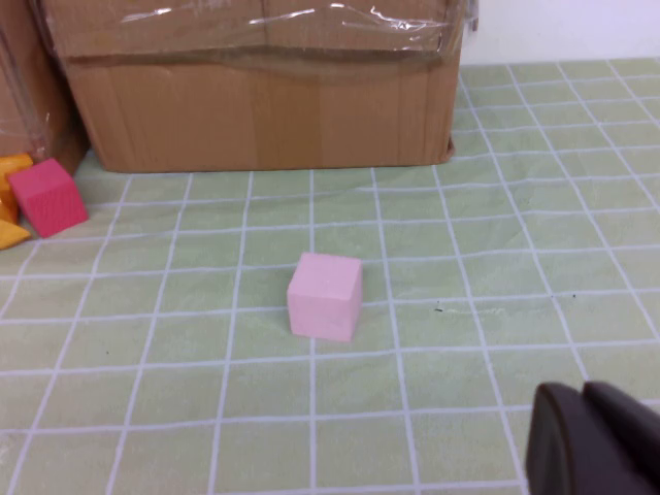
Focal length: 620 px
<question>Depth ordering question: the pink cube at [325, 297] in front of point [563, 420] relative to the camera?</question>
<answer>no</answer>
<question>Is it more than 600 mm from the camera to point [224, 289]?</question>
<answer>no</answer>
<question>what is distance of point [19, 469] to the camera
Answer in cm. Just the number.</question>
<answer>30.1</answer>
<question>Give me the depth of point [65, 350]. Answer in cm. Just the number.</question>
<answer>35.5</answer>
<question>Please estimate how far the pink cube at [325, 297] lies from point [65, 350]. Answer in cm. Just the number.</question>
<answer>15.1</answer>
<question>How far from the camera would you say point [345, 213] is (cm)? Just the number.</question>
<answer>44.0</answer>
